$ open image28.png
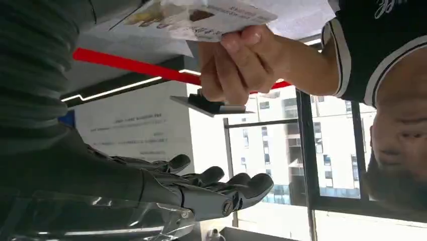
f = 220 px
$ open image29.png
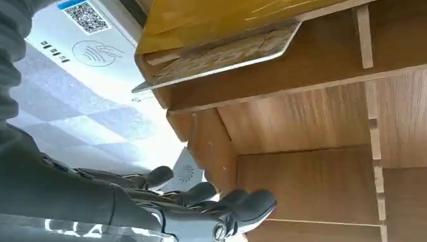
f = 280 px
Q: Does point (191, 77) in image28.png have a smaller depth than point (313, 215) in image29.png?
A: No
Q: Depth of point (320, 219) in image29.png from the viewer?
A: 17.8 cm
